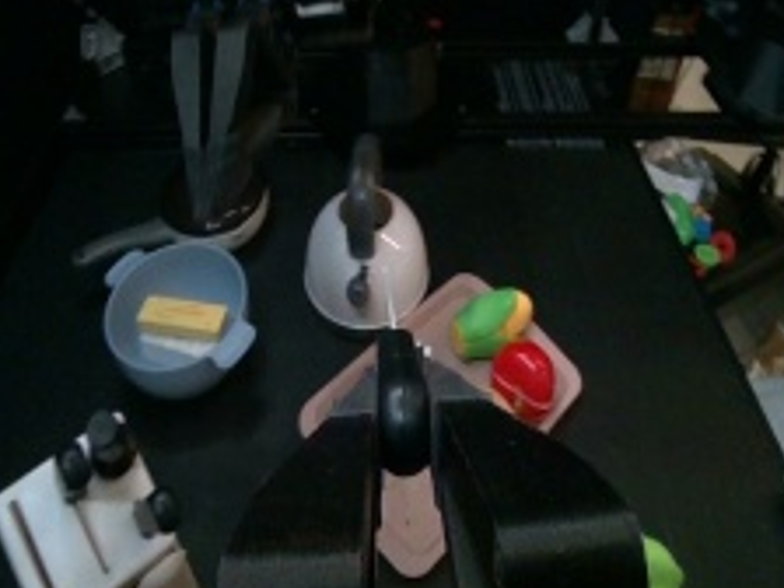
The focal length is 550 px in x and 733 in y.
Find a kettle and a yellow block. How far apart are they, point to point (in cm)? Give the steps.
Kettle: pixel (365, 260), depth: about 48.6 cm
Yellow block: pixel (159, 316), depth: about 48.0 cm
Difference in the image plane: about 18.5 cm
Depth difference = 48.6 - 48.0 = 0.6 cm
Straight-line distance = sqrt(difference in the image plane^2 + depth difference^2) = sqrt(18.5^2 + 0.6^2) = 18.5 cm
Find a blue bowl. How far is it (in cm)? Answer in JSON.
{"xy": [197, 271], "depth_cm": 51.0}
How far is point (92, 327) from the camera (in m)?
0.522
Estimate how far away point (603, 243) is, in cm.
58.8
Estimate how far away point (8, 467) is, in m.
0.441
